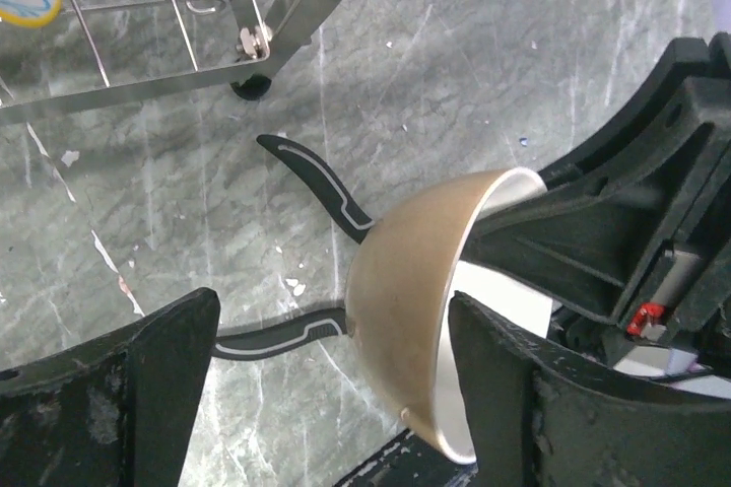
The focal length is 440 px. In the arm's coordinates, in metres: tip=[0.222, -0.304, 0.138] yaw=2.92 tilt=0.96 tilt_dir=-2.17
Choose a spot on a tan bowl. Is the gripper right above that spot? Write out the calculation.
Tan bowl: at (409, 273)
Going straight down, the gripper lands at: (241, 270)
Gap right in the image ~ 0.018 m
Gap up in the image ~ 0.009 m
Image right, in the arm's axes = (cos(yaw), sin(yaw)) = (cos(2.92), sin(2.92)) = (-0.976, 0.220)
Image up, in the arm's axes = (-sin(yaw), cos(yaw)) = (-0.220, -0.976)
Move = gap right * image right + gap up * image up = 0.018 * (-0.976, 0.220) + 0.009 * (-0.220, -0.976) = (-0.020, -0.005) m
Target = tip + move = (0.222, -0.304) + (-0.020, -0.005) = (0.202, -0.309) m
Distance to move = sqrt((-0.020)**2 + (-0.005)**2) = 0.021 m
Lined up (within 0.02 m)? 0.021 >= 0.02, so no
